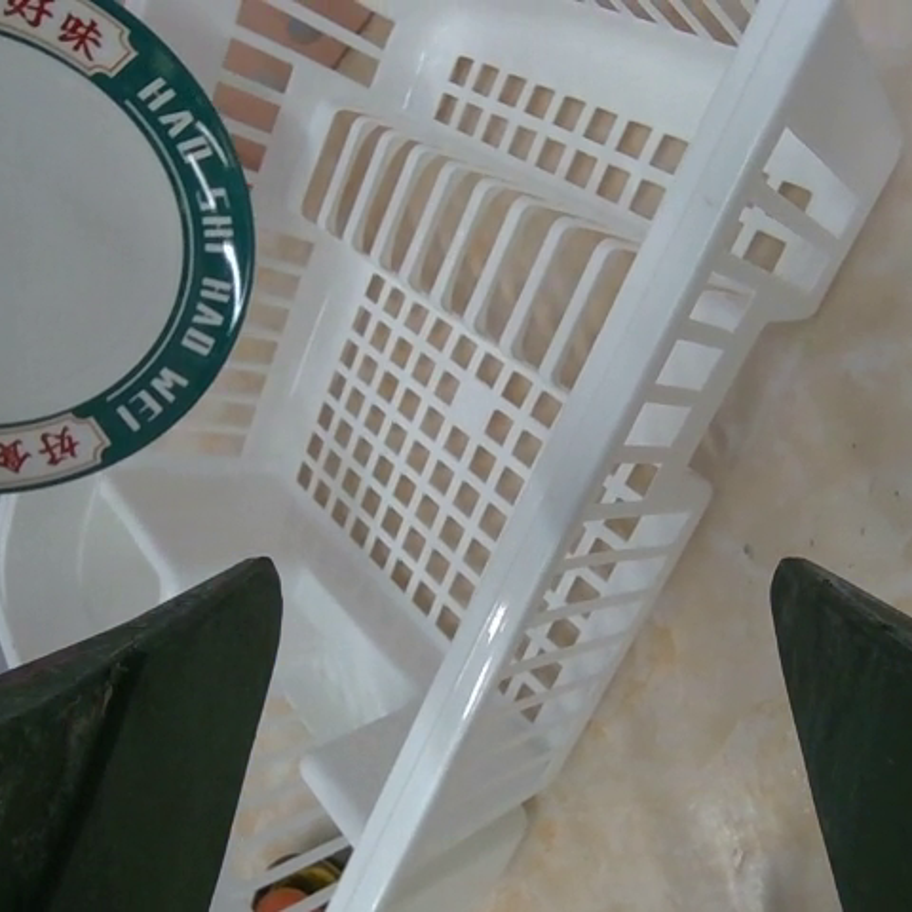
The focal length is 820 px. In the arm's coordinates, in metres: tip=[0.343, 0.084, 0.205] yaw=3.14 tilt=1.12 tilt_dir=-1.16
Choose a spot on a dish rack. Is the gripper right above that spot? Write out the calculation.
Dish rack: pixel (550, 223)
Where the gripper would land: (868, 561)
Gap right in the picture ≈ -0.128 m
Gap up in the picture ≈ 0.151 m
Picture right, in the arm's axes = (cos(yaw), sin(yaw)) = (cos(3.14), sin(3.14)) = (-1.000, 0.002)
Picture up, in the arm's axes = (-sin(yaw), cos(yaw)) = (-0.002, -1.000)
Move = gap right * picture right + gap up * picture up = -0.128 * (-1.000, 0.002) + 0.151 * (-0.002, -1.000) = (0.128, -0.151) m
Goal = tip + move = (0.343, 0.084) + (0.128, -0.151) = (0.471, -0.067) m
Length of the move = sqrt(0.128^2 + (-0.151)^2) = 0.198 m
Lined up (within 0.02 m)? 0.198 >= 0.02, so no
